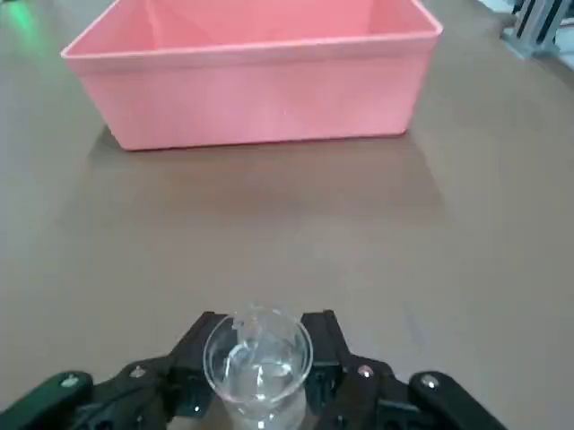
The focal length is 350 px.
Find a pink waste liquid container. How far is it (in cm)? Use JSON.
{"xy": [178, 73], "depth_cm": 29.5}
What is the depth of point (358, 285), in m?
0.242
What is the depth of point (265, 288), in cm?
24.4
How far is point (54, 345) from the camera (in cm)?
22.3
